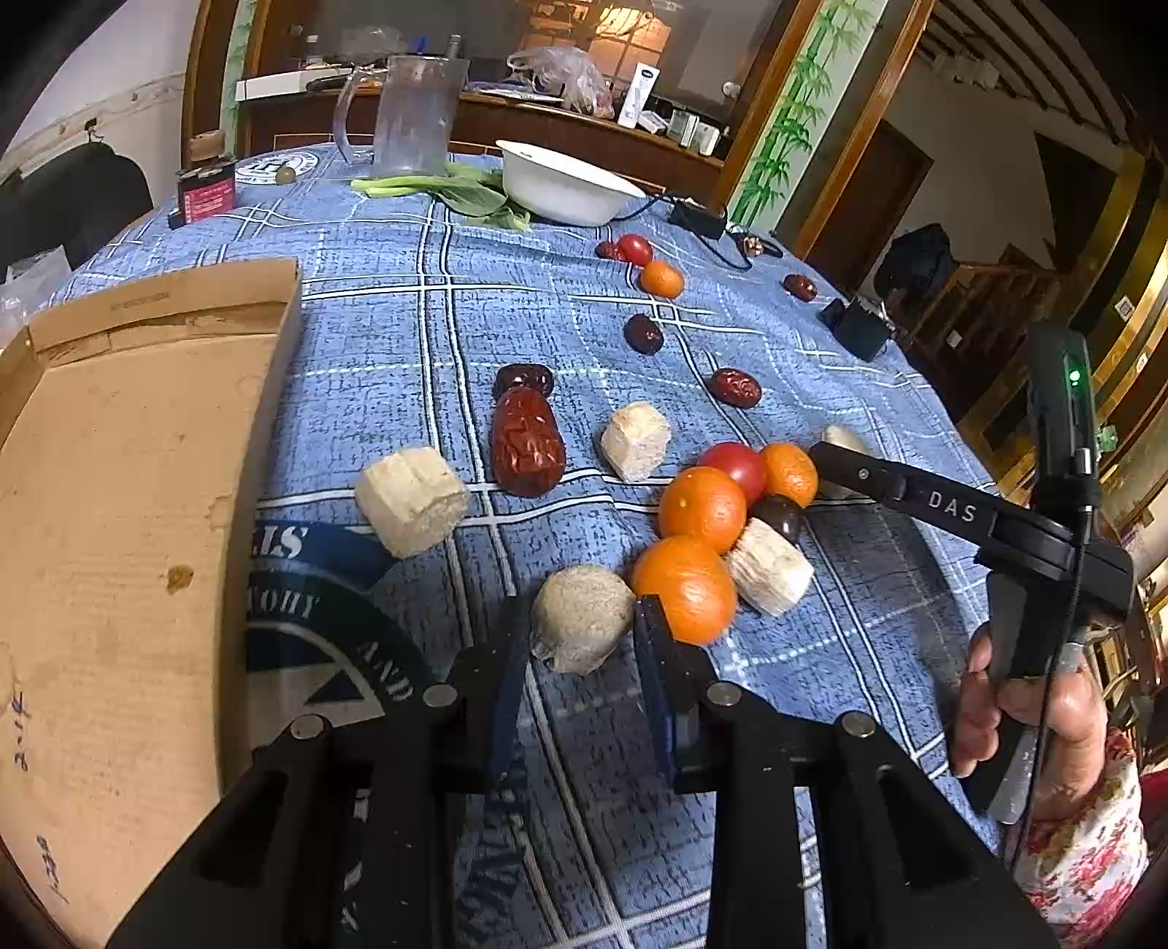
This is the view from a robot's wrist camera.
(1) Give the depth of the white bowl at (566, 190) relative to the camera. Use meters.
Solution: 0.320 m
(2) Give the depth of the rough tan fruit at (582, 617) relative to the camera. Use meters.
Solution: 0.118 m
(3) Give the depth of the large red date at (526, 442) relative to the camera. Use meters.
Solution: 0.151 m
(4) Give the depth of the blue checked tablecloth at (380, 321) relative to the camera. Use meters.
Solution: 0.207 m
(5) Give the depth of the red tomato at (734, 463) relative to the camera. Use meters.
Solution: 0.177 m
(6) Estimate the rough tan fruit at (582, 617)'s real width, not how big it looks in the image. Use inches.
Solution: 1.1 in
